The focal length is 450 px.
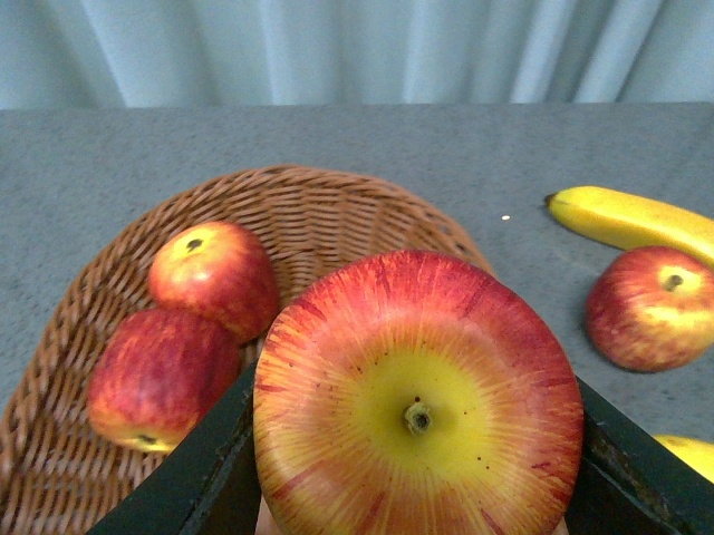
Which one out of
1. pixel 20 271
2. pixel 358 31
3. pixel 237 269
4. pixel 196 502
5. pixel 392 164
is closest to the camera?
pixel 196 502

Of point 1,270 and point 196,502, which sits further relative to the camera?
point 1,270

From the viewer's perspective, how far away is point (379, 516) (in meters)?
0.067

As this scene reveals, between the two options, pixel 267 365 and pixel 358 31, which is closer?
pixel 267 365

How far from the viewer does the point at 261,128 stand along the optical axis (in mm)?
448

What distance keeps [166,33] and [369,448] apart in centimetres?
48.5

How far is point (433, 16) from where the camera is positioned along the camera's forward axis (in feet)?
1.358

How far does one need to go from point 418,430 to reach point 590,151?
444 millimetres

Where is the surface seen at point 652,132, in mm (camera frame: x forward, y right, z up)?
(451, 303, 146)

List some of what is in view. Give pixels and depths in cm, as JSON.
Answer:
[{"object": "apple basket", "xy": [336, 193], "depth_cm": 29.6}, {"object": "red apple", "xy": [418, 380], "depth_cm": 7.4}]

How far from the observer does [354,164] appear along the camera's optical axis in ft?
1.346

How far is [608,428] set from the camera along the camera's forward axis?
0.071 m

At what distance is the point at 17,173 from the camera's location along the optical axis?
0.405 metres

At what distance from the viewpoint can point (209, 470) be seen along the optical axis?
0.210ft

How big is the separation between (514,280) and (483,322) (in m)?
0.270

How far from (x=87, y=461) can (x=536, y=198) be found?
36.7cm

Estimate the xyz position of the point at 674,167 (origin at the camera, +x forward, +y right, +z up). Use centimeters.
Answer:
(41.4, 29.9, 10.0)

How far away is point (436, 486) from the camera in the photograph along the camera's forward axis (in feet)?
0.225
